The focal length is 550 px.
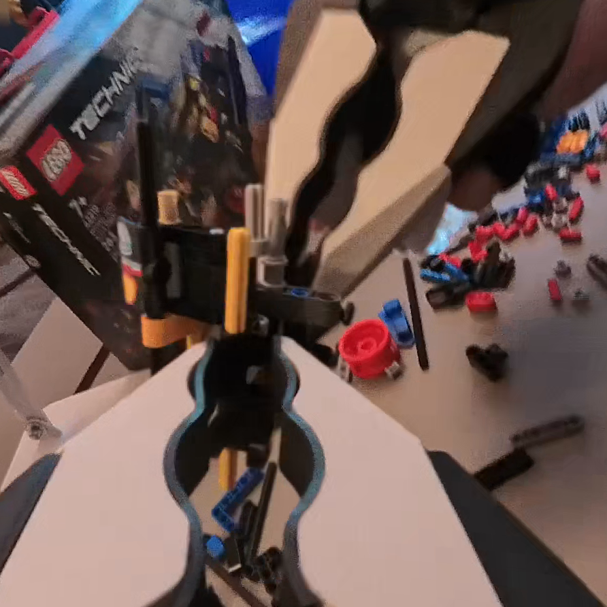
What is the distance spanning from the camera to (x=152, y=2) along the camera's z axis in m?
0.413

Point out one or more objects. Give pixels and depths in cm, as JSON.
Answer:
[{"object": "Lego box", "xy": [88, 173], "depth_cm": 34.9}, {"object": "red hub", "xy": [368, 350], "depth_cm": 32.8}]

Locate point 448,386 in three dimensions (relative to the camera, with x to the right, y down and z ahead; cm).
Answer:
(7.5, 4.9, 30.0)

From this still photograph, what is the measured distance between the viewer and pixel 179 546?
0.070m

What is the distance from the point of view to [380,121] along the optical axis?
0.223 meters

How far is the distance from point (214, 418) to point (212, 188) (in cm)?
34.9

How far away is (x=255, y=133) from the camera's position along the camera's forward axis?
20.50 inches

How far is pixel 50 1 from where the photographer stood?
13.111ft

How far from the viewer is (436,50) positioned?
0.635 ft

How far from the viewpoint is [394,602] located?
6.5cm

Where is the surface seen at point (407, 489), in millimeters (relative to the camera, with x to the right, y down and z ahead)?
(16, 30, 85)

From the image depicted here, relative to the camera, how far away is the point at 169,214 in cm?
14.6
